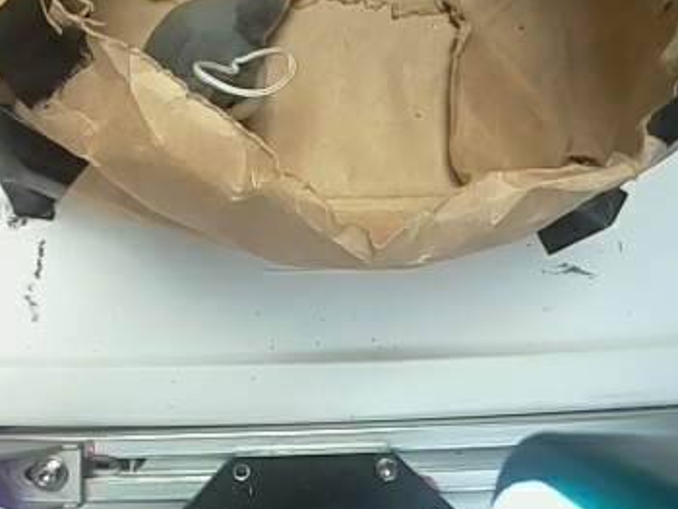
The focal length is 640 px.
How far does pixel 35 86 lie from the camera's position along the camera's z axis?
0.164 m

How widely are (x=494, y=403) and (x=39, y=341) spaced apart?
202 millimetres

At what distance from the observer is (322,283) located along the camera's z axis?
28.4 centimetres

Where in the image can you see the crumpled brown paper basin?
(283, 209)

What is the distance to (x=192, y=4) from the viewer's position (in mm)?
246

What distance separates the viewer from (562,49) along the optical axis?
0.306 m

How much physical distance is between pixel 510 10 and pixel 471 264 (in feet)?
0.388

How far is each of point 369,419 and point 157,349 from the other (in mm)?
97

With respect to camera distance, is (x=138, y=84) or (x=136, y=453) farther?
(x=136, y=453)

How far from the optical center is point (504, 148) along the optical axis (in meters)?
0.300

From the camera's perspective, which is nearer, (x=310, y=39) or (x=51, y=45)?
(x=51, y=45)

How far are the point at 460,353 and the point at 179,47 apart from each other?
17.4 centimetres

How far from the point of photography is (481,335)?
0.293 metres

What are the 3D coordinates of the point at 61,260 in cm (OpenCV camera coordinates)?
(-12.2, 0.2, 26.9)

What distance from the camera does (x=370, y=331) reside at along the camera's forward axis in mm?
286

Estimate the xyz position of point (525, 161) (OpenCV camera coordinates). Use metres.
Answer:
(0.083, -0.041, 0.300)

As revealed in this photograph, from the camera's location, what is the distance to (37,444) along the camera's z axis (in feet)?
0.853
